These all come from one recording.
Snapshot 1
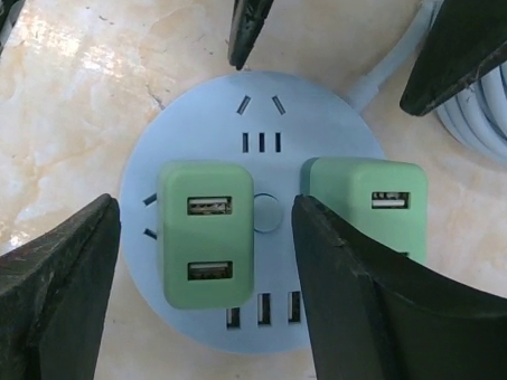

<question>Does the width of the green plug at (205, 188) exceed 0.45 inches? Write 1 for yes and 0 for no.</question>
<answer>1</answer>
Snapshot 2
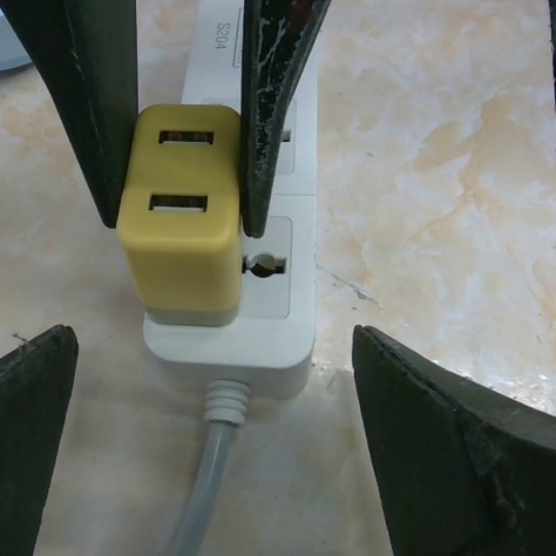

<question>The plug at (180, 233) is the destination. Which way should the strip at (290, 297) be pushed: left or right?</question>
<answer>left</answer>
